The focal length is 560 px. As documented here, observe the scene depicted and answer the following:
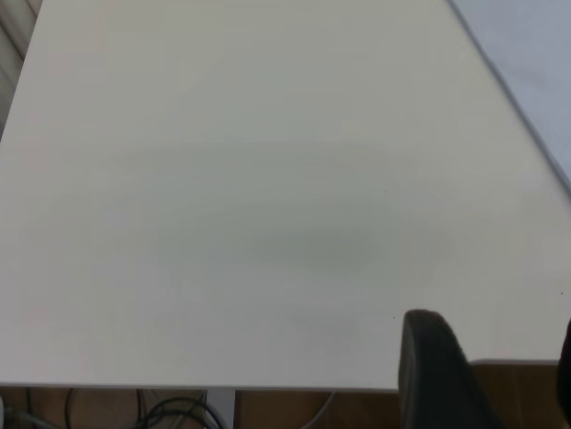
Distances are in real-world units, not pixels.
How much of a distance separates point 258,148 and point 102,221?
15.8 centimetres

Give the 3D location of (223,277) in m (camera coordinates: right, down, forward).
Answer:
(-0.054, 0.055, 0.487)

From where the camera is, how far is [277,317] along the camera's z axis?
47.0 cm

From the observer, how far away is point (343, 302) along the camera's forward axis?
1.554ft

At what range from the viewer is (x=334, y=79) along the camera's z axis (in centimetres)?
57.1

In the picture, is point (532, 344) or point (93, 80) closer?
point (532, 344)

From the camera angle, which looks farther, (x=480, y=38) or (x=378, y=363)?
(x=480, y=38)

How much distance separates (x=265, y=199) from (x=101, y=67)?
23.3cm

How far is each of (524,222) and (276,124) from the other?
24.6 centimetres

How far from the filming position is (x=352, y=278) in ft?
1.581

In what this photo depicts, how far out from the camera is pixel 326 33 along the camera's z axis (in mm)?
597

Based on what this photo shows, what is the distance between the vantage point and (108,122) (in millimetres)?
560

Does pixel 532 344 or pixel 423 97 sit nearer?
pixel 532 344

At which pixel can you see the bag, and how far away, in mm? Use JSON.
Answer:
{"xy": [529, 68], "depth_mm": 564}

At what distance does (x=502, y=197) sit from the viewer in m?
0.507

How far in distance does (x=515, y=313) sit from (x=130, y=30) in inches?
18.70

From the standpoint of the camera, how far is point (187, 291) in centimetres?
48.3

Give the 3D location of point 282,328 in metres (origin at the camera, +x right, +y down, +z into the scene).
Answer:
(-0.003, 0.095, 0.466)
